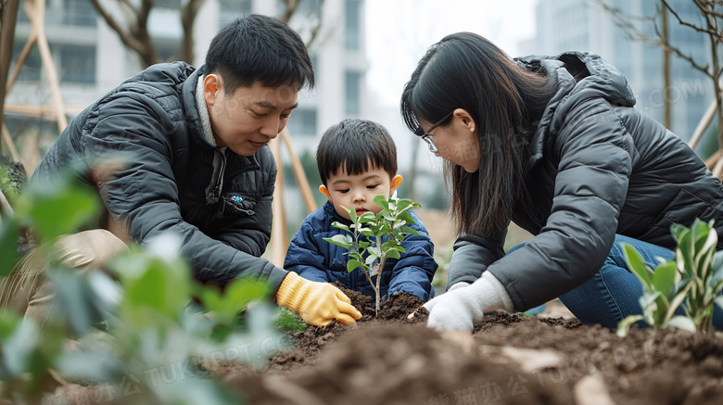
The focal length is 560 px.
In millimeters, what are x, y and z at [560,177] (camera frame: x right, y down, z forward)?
(557, -70, 1571)

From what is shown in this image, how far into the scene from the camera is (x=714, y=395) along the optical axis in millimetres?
788

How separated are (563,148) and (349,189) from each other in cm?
107

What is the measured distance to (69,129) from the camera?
2215 millimetres

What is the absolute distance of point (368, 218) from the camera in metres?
1.91

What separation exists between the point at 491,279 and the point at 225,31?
57.8 inches

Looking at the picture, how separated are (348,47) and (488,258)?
14443 millimetres

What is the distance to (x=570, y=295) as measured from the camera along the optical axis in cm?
209

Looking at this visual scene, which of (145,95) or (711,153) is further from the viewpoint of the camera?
(711,153)

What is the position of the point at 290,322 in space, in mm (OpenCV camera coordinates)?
(-234, 395, 1853)

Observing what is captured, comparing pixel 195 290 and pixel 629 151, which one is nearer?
pixel 195 290

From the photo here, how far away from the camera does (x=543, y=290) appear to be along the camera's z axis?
141 centimetres

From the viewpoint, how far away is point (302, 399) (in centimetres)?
63

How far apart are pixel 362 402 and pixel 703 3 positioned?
2608 mm

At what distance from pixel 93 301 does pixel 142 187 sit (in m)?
1.28

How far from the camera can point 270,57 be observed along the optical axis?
2066mm

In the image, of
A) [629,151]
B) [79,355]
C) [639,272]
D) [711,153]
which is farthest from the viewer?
[711,153]

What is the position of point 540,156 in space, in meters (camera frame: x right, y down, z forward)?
(0.57, -0.15, 1.77)

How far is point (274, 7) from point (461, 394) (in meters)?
14.8

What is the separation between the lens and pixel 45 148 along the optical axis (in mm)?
4828

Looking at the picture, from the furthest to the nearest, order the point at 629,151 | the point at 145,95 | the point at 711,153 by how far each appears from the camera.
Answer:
1. the point at 711,153
2. the point at 145,95
3. the point at 629,151

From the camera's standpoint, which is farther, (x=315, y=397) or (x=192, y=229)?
(x=192, y=229)

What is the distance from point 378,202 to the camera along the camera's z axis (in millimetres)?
1871
